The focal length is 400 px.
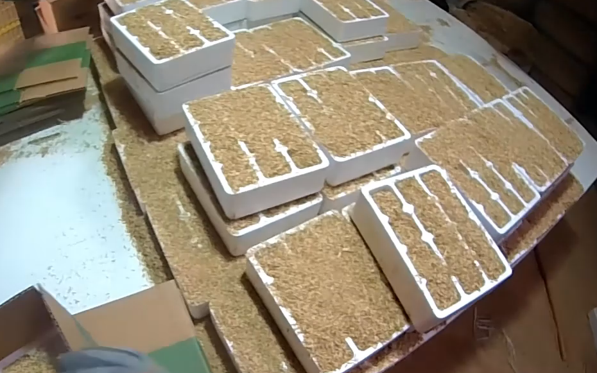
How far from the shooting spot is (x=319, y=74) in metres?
0.841

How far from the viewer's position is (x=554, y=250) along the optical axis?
7.029ft

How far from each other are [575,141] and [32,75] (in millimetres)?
1477

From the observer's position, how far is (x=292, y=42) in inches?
42.14

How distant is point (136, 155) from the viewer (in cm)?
82.1

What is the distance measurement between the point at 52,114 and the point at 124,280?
54.3 centimetres

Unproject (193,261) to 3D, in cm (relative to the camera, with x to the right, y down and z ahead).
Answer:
(-18.4, 13.3, 67.3)

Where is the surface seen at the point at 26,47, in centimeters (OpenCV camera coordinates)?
(-82.6, -46.6, 97.6)

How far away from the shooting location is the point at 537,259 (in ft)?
6.941

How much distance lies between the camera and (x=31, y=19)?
9.100ft

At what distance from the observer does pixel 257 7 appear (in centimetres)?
108.7

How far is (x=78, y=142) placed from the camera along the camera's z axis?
927mm

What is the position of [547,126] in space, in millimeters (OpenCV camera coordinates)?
(666, -170, 889)

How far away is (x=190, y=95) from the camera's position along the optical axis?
78.2 cm
